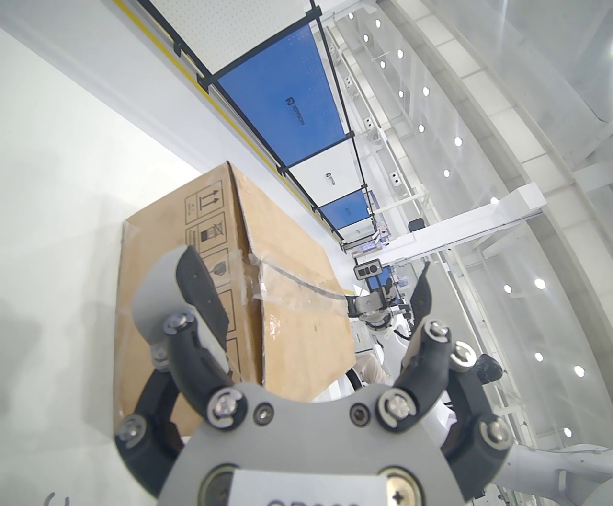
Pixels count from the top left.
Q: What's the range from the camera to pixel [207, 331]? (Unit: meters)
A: 0.08 metres
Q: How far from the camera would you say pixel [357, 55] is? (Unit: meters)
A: 6.38 metres
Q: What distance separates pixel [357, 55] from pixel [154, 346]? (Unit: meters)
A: 8.65 metres
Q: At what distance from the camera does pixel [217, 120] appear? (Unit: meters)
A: 2.00 metres
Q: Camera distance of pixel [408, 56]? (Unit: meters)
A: 5.65 metres
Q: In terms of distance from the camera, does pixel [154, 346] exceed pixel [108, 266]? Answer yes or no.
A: no
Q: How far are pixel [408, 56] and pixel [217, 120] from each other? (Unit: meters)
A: 6.32 metres
